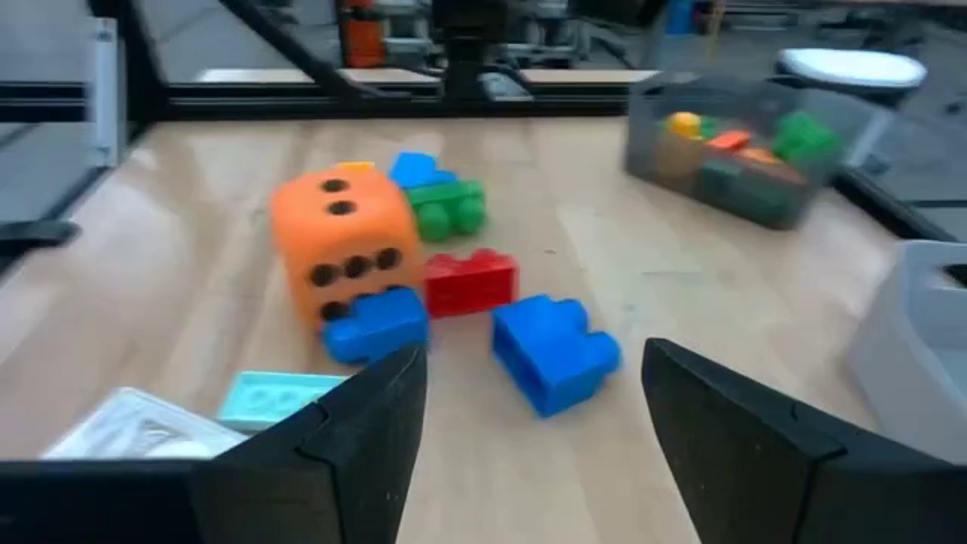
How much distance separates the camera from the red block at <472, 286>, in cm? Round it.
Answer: 33 centimetres
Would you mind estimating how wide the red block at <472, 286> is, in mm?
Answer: 37 millimetres
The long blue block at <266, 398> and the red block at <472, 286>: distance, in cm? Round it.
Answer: 14 centimetres
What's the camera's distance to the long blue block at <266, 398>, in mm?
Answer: 266 millimetres
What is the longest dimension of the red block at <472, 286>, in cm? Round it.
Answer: 6 centimetres
